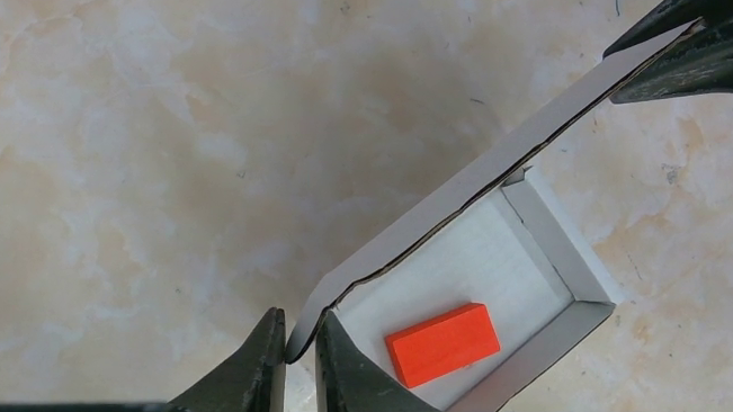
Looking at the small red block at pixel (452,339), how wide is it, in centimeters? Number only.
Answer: 2.6
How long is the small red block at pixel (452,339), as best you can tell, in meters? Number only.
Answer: 0.052
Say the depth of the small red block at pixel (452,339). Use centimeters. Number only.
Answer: 23.2
